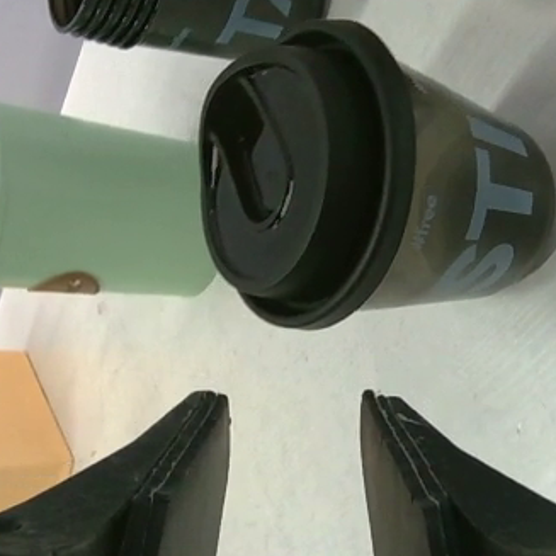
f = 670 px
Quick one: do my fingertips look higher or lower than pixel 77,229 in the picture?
lower
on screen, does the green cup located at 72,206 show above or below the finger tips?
above
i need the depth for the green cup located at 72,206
36.3 centimeters
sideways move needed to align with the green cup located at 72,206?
left: 11.9 centimeters
